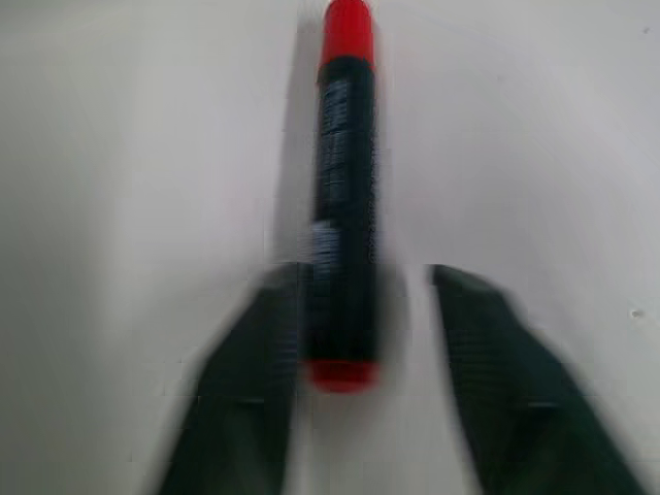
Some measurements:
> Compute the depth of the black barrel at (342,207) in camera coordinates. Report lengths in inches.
Roughly 4.0 in.
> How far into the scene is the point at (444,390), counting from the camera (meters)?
0.086 m, roughly.
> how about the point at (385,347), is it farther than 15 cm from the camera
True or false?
false
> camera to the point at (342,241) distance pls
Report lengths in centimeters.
About 9.9 cm.
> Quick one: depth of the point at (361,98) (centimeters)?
About 11.3 cm from the camera.
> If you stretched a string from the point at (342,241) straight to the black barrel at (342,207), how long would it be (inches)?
Best guess: 0.4 in.
